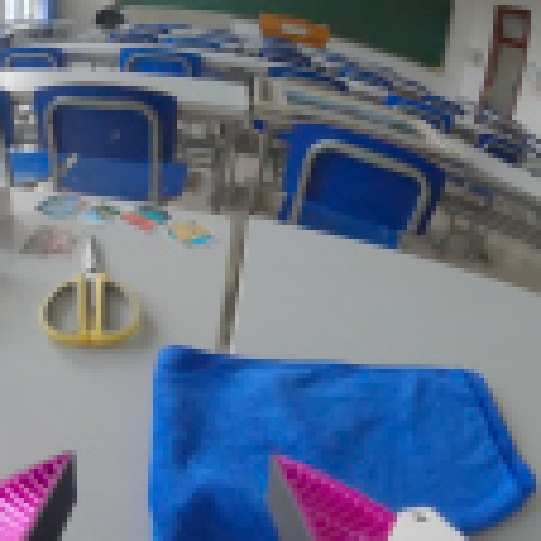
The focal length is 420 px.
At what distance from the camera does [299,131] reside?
91.8cm

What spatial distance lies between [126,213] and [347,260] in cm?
26.0

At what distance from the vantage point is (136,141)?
3.243 feet

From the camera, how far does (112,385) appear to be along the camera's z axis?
269 millimetres

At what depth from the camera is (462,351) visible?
394 mm

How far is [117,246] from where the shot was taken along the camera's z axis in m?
0.405

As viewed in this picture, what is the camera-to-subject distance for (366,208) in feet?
3.257

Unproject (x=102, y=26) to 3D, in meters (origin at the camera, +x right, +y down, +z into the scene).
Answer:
(-2.252, -3.719, 5.113)

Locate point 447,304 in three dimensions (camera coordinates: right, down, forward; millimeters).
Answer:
(211, 35, 461)

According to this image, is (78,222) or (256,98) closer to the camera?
(78,222)

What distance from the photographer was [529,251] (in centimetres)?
302.5

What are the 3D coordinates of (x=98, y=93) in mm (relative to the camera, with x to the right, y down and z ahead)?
(-392, -439, 888)

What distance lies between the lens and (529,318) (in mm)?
493

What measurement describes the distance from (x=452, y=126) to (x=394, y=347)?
1.945 m

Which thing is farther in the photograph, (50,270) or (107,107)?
(107,107)

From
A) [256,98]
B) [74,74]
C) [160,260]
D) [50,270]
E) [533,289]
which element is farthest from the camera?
[533,289]

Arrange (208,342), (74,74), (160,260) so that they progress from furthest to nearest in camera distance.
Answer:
(74,74) → (160,260) → (208,342)

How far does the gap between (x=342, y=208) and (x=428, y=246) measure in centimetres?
162.0

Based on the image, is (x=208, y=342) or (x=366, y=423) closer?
(x=366, y=423)

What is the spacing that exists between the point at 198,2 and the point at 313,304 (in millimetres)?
6819

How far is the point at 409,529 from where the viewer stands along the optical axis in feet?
0.303

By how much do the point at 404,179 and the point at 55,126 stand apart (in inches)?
34.22

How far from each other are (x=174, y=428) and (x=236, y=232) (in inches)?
11.39
